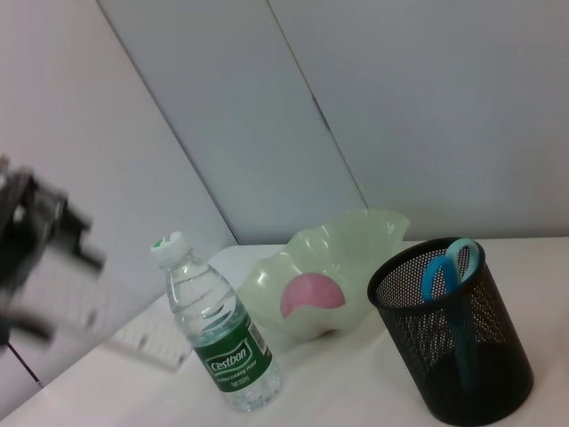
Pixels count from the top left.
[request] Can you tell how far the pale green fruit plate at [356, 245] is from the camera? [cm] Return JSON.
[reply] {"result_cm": 66}
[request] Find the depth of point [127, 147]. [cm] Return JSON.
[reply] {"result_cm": 91}
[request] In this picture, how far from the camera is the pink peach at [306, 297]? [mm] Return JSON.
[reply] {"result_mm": 539}
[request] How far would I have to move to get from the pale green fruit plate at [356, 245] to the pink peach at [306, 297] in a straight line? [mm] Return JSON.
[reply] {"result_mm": 144}
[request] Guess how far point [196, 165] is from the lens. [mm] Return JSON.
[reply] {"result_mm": 973}
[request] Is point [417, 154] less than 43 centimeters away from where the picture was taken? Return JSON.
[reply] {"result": false}
